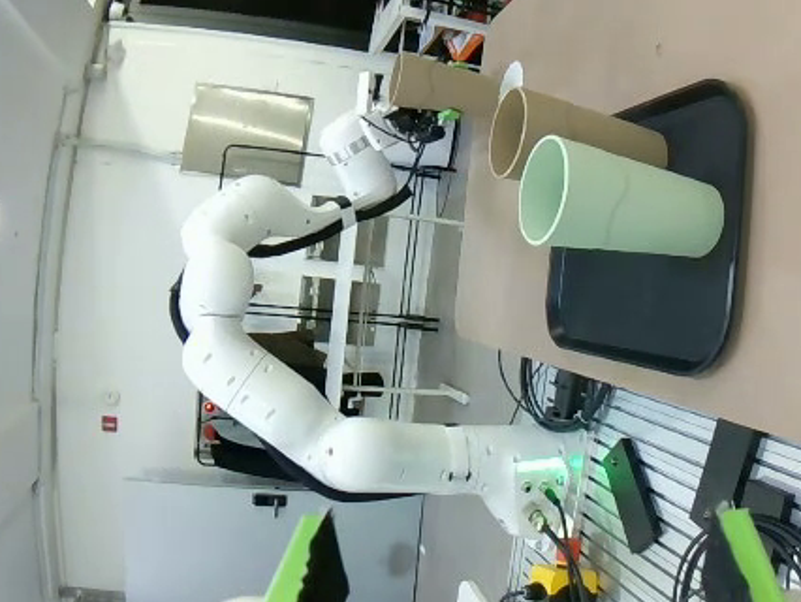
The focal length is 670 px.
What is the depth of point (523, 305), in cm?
93.5
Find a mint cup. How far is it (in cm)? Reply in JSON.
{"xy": [589, 198], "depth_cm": 48.3}
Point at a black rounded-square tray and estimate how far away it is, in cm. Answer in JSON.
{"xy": [653, 311], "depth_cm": 63.7}
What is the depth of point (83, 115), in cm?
376.4
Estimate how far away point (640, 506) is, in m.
0.85
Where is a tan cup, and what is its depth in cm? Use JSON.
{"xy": [531, 117], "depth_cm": 55.7}
